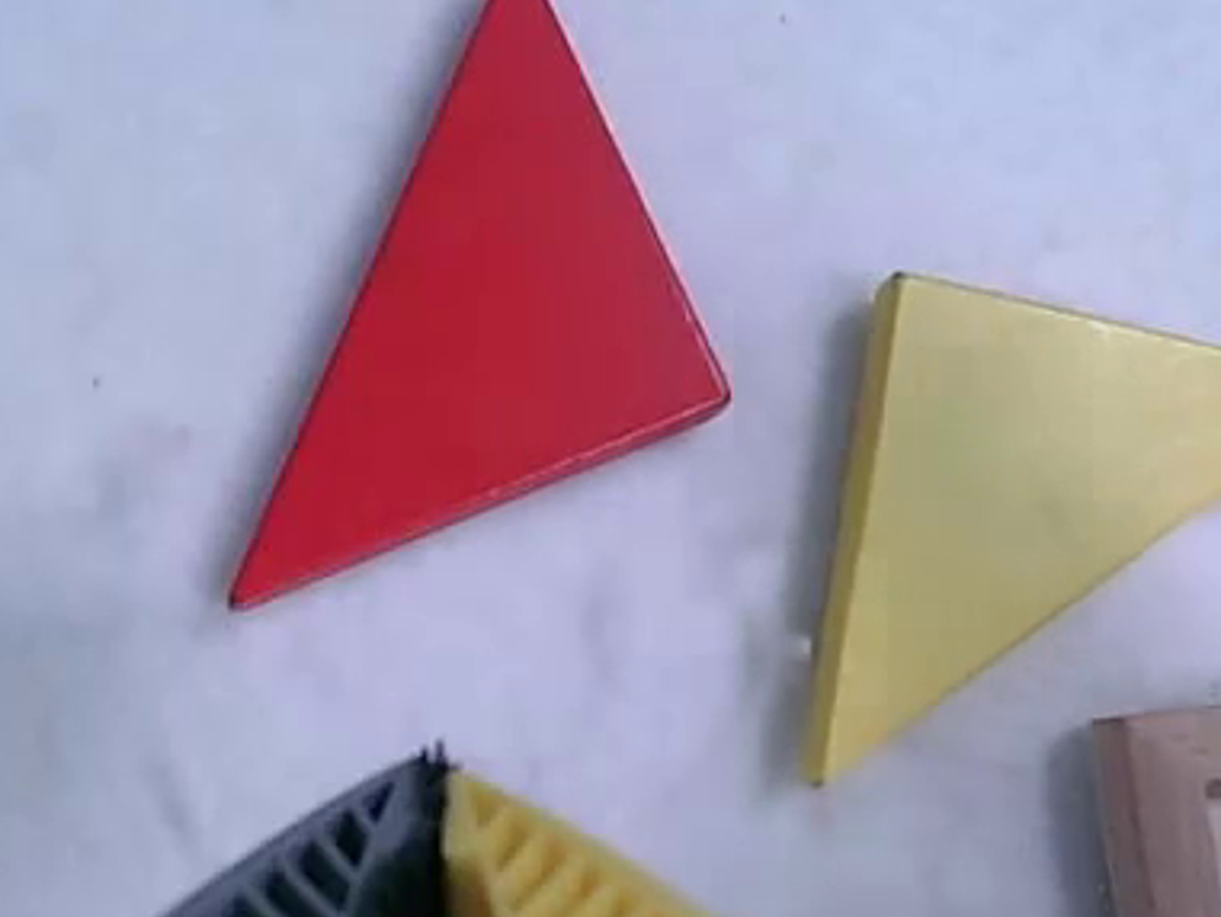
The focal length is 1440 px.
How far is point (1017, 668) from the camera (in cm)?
18.8
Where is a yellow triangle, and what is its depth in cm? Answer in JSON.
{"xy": [995, 469], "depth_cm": 18.2}
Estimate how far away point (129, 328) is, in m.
0.179
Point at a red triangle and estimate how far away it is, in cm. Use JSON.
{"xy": [501, 299], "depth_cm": 17.8}
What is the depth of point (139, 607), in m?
0.174
